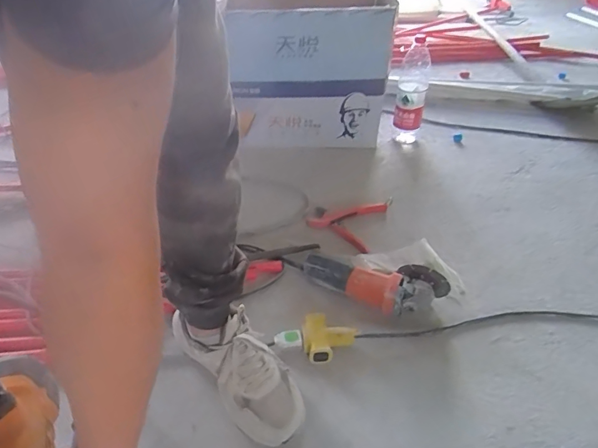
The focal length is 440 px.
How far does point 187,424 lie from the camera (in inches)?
26.45

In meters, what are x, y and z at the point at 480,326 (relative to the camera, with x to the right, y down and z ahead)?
(0.338, 0.193, 0.848)

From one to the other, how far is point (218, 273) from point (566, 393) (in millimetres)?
601

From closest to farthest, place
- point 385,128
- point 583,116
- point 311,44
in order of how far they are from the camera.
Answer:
point 311,44, point 385,128, point 583,116

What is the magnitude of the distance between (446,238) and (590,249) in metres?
0.318

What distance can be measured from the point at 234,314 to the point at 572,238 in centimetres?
84.8

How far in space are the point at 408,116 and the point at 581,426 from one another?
97.7 centimetres

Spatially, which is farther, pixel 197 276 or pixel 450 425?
pixel 450 425

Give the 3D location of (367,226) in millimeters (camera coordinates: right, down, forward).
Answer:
(167, 5, 1096)

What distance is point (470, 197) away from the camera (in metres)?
1.223

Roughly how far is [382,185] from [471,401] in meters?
0.667

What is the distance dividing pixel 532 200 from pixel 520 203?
0.047 meters

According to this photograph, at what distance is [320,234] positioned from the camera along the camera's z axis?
1038 millimetres

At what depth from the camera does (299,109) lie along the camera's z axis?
4.426 feet

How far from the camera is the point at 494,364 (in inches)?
30.90

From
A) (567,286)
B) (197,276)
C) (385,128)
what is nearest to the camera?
(197,276)

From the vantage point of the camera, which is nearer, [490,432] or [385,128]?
[490,432]

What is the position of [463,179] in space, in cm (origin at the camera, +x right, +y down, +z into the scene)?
(47.3, -12.9, 131.0)

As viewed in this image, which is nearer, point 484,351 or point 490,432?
point 490,432

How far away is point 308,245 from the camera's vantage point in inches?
39.86

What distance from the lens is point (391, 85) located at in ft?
4.760

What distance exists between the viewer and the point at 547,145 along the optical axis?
4.795 ft

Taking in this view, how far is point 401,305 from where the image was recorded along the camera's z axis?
32.17 inches
